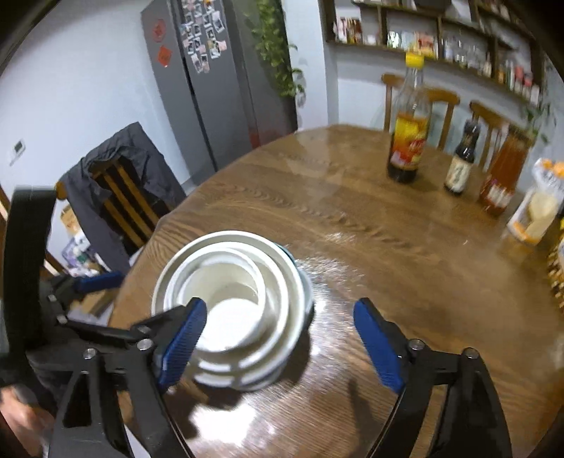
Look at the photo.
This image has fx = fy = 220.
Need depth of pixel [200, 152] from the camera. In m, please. It's about 1.47 m away.
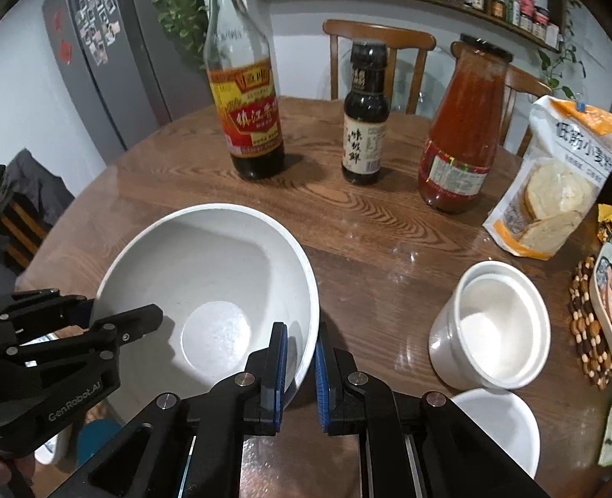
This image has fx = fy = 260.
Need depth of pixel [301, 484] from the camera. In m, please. It's about 0.12 m away.
